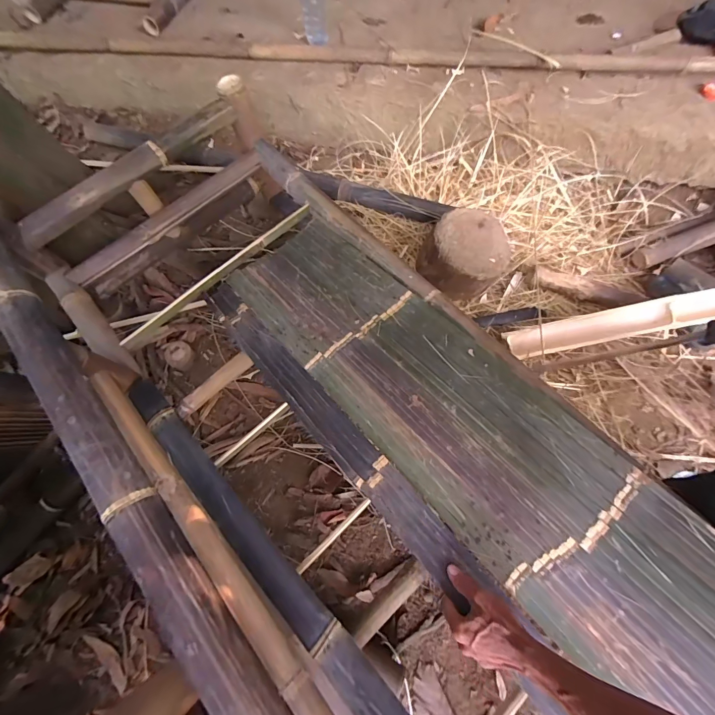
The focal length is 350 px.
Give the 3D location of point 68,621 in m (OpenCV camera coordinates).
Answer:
(-0.695, 0.635, 0.834)

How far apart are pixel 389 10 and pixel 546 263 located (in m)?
1.251

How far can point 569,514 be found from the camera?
544 mm

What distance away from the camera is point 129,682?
83.5 cm

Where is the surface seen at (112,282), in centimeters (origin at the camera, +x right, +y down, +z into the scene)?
(-69.8, -21.5, 98.9)

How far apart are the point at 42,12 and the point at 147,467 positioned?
2.135m

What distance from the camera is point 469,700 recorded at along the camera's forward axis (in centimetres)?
82.6

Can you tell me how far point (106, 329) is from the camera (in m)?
0.859

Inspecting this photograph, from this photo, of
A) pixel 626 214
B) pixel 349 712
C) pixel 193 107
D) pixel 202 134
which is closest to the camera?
pixel 349 712

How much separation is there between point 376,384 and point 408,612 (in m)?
0.629

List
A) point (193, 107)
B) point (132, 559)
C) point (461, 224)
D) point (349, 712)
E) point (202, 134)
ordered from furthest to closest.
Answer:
point (193, 107)
point (461, 224)
point (202, 134)
point (349, 712)
point (132, 559)

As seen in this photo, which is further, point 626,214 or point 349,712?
point 626,214

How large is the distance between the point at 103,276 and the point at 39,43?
1250 millimetres

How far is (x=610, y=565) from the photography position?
0.510 m

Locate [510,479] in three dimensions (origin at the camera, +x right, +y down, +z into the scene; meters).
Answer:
(0.257, 0.204, 0.582)

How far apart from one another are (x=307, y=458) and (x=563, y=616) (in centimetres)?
69.2

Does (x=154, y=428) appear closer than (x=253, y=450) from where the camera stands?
Yes

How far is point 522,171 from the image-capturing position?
48.97 inches

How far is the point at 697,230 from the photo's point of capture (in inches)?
44.47

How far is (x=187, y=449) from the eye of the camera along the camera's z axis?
26.69 inches

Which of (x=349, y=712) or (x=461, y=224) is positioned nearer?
(x=349, y=712)

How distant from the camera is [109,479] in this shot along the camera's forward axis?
1.538 feet

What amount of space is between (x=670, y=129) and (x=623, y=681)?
1474 millimetres
